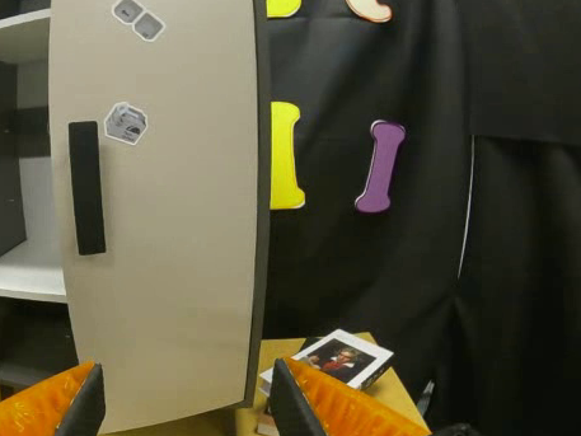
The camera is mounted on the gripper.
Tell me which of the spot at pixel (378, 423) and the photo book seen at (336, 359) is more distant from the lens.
the photo book seen at (336, 359)
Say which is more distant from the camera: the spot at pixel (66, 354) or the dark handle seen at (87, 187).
That's the spot at pixel (66, 354).
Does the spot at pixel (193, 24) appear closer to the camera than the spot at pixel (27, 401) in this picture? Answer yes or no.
No.
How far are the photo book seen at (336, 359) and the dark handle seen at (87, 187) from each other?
roughly 56.1 cm
